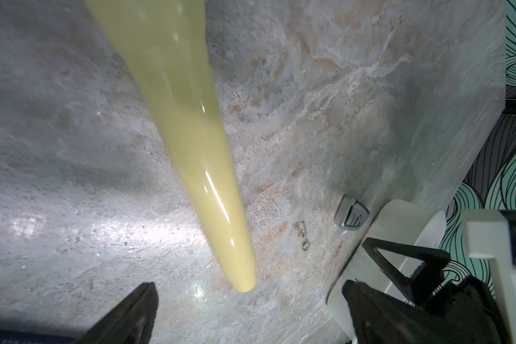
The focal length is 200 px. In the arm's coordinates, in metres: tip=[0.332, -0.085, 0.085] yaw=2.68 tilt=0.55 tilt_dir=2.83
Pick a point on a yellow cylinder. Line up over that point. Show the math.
Yellow cylinder: pixel (186, 122)
Where the gripper would land: (214, 234)
Error right in the picture ≈ -0.011 m
Error up in the picture ≈ 0.070 m
Picture right, in the arm's axes = (cos(yaw), sin(yaw)) = (cos(2.68), sin(2.68)) = (-0.895, 0.445)
Picture up, in the arm's axes = (-sin(yaw), cos(yaw)) = (-0.445, -0.895)
Move = error right × picture right + error up × picture up = -0.011 × (-0.895, 0.445) + 0.070 × (-0.445, -0.895) = (-0.021, -0.068) m
Target = tip + move = (0.332, -0.085) + (-0.021, -0.068) = (0.311, -0.153) m
Distance to move = √((-0.021)² + (-0.068)²) = 0.071 m
Lined up before moving (within 0.02 m)? 0.071 ≥ 0.02, so no
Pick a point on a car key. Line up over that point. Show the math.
Car key: pixel (351, 214)
Where the gripper would land: (214, 234)
Error right in the picture ≈ 0.192 m
Error up in the picture ≈ -0.056 m (as if seen from straight overhead; perspective puts the point's pixel above the landing spot)
Picture right, in the arm's axes = (cos(yaw), sin(yaw)) = (cos(2.68), sin(2.68)) = (-0.895, 0.445)
Picture up, in the arm's axes = (-sin(yaw), cos(yaw)) = (-0.445, -0.895)
Move = error right × picture right + error up × picture up = 0.192 × (-0.895, 0.445) + (-0.056) × (-0.445, -0.895) = (-0.147, 0.136) m
Target = tip + move = (0.332, -0.085) + (-0.147, 0.136) = (0.185, 0.051) m
Distance to move = √((-0.147)² + 0.136²) = 0.200 m
Lined up before moving (within 0.02 m)? 0.200 ≥ 0.02, so no
